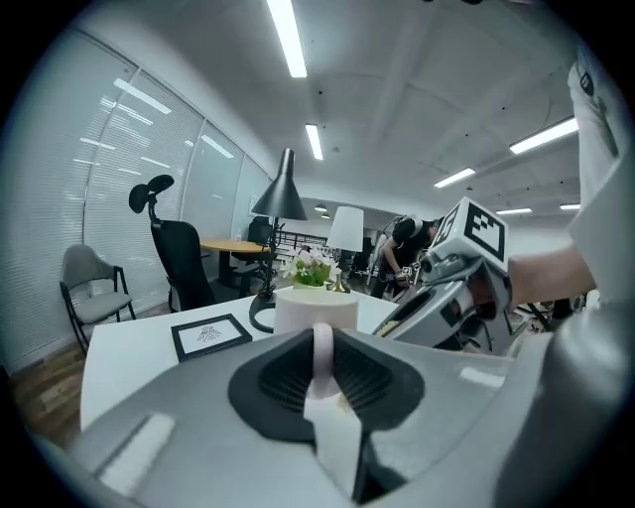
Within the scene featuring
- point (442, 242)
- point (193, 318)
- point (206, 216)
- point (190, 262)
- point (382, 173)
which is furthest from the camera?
point (382, 173)

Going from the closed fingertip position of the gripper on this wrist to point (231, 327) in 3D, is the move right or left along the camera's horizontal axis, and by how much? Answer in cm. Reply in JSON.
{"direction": "left", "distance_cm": 20.7}

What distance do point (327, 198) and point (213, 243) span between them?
10.315 feet

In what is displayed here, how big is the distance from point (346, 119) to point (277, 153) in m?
2.007

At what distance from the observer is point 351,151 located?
9.879 ft

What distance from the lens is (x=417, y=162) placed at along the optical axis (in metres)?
2.715

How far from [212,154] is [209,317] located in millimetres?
2372

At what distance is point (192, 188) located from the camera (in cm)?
147.3

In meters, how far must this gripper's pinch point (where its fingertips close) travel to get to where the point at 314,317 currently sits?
0.014

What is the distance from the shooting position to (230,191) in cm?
221.7

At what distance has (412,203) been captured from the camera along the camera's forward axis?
11.424 feet

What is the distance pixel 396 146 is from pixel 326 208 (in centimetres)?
237.5

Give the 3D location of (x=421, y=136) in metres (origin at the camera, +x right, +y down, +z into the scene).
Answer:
(1.915, -2.240, 2.037)

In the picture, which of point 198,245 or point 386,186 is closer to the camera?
point 198,245

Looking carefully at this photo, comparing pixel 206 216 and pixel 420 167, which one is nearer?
pixel 206 216

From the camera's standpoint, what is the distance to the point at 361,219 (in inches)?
23.60

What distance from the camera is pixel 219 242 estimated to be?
1761 mm

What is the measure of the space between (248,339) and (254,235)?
2724 mm

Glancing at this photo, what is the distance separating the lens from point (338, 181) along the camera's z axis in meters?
3.765

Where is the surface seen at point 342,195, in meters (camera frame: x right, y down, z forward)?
(0.643, -1.614, 3.858)

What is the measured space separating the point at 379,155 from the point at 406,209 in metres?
1.564

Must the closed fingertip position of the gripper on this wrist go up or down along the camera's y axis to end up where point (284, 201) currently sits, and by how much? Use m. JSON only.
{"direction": "up", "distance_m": 0.173}

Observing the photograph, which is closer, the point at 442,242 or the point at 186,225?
the point at 442,242

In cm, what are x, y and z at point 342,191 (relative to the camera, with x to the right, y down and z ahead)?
(64.2, -171.7, 382.9)

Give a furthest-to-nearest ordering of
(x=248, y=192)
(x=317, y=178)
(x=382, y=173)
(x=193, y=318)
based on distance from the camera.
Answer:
(x=317, y=178) → (x=382, y=173) → (x=248, y=192) → (x=193, y=318)

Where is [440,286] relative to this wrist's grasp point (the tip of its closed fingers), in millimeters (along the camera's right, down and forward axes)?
(116, -22, 18)

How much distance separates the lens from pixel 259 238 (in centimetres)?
268.3
